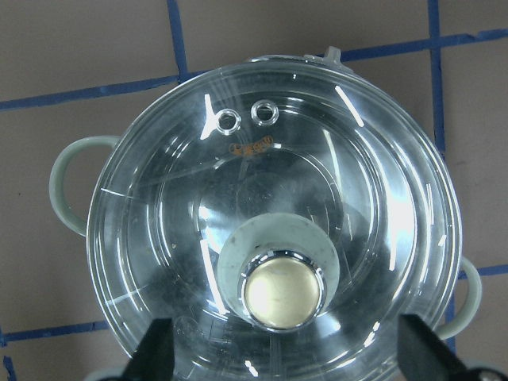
<question>Aligning with the lid near (339, 213). Lateral correction? Vertical correction?
A: left 2.2 inches, down 1.0 inches
B: left 2.2 inches, up 1.0 inches
C: right 2.2 inches, up 1.0 inches
D: right 2.2 inches, down 1.0 inches</question>
<answer>C</answer>
<question>How far past the fingertips, in the pointing direction, is the lid near (339, 213)?
A: 2.9 inches
B: 5.7 inches
C: 1.5 inches</question>
<answer>B</answer>
